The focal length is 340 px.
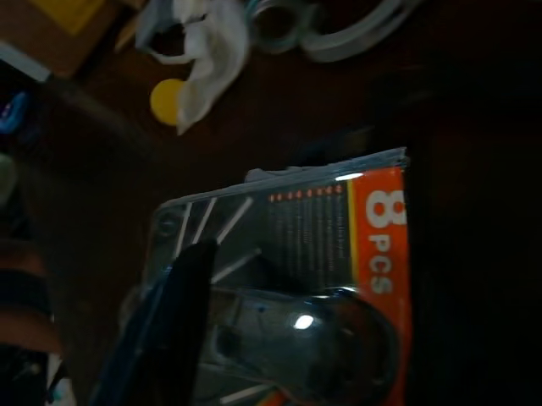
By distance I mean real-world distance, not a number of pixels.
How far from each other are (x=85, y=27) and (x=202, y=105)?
359 millimetres

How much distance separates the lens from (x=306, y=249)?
0.109m

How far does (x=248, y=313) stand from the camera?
0.108 meters

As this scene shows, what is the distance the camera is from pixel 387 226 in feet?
0.295

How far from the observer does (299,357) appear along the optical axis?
9.0 cm

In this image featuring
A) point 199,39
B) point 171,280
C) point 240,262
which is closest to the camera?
point 171,280

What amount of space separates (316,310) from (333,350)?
0.039 feet

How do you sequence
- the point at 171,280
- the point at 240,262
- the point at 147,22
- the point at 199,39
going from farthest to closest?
the point at 147,22
the point at 199,39
the point at 240,262
the point at 171,280

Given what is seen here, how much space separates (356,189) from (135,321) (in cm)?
6.5

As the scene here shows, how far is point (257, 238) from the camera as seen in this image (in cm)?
12.3

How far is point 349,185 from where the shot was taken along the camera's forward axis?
0.099m

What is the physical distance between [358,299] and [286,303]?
0.023 metres

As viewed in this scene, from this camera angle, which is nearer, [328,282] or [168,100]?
[328,282]

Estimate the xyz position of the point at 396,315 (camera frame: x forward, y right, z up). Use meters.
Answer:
(0.079, 0.029, -0.027)

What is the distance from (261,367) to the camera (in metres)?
0.099

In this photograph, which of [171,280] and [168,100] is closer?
[171,280]

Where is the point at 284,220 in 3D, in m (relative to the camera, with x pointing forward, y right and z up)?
(0.119, 0.005, -0.007)

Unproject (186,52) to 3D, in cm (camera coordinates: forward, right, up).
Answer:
(22.1, -5.4, 9.4)

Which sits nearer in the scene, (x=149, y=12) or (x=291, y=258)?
(x=291, y=258)

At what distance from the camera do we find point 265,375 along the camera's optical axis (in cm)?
9.7

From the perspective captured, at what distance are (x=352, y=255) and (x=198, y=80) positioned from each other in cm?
17.0

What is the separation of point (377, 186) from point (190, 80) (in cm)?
17.2

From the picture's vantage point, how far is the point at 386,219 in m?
0.092
